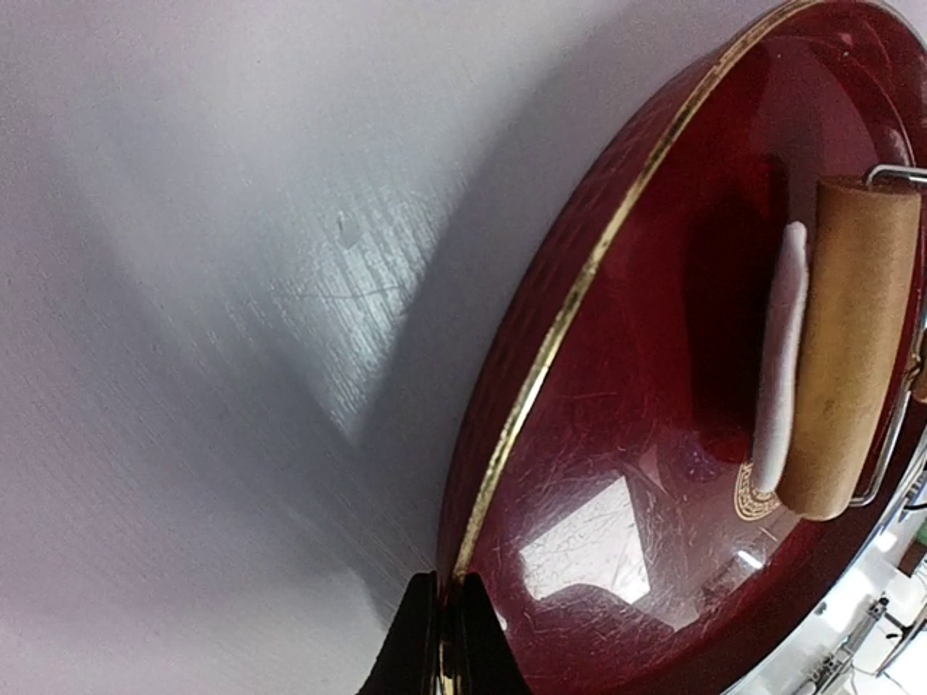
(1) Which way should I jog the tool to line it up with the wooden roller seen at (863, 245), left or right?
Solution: Right, as far as I can tell.
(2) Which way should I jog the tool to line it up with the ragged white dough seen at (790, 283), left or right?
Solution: Right, as far as I can tell.
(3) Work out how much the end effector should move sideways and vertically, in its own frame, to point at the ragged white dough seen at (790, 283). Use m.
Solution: Move 0.088 m right and 0.054 m up.
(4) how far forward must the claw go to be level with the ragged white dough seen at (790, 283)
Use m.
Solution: Around 0.042 m to go.
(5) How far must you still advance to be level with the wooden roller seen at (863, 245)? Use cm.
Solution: 3.3 cm from the fingertips.
